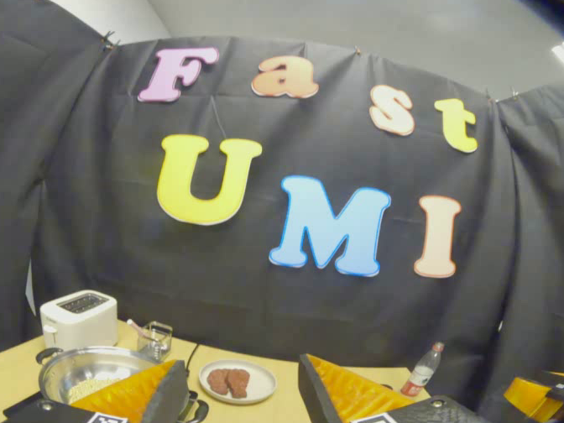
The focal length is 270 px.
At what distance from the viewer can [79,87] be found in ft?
2.79

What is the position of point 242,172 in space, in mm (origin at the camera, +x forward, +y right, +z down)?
(854, -124, -145)

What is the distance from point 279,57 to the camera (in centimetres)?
91.1

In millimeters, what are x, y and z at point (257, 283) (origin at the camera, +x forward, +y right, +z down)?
(827, -76, 260)

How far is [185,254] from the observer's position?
2.694 feet

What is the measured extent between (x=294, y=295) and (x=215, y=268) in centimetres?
27.5

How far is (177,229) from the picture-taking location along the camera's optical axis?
0.83 m

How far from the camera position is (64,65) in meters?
0.74

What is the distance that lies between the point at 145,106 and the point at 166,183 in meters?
0.39

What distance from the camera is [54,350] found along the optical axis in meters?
0.35

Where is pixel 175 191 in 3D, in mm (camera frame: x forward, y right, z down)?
(833, -347, -79)

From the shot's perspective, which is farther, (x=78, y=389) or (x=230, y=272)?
(x=230, y=272)

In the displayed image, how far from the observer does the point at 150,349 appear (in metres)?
0.58

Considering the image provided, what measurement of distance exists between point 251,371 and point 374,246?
59.1 centimetres

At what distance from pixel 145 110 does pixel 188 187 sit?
0.42m

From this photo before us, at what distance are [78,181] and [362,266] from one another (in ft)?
3.63

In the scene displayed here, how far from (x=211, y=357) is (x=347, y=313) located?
47.3cm

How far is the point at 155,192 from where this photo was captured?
83.7 centimetres

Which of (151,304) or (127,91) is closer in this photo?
(151,304)

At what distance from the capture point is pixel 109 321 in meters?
0.58

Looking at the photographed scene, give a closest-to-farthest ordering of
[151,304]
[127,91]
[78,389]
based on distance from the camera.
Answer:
[78,389]
[151,304]
[127,91]

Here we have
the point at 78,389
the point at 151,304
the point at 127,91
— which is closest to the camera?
the point at 78,389
